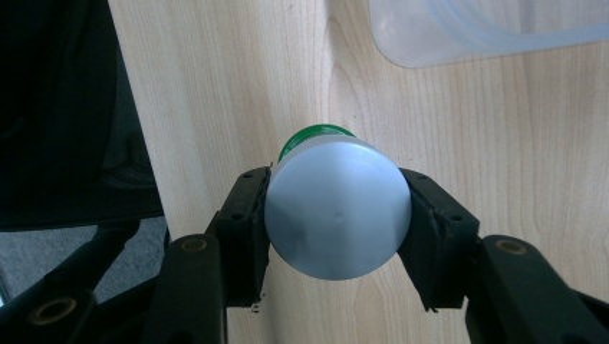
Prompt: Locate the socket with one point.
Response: This photo doesn't show any socket.

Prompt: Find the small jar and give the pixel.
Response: (338, 208)

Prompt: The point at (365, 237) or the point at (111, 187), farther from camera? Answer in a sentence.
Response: Of the two, the point at (365, 237) and the point at (111, 187), the farther is the point at (111, 187).

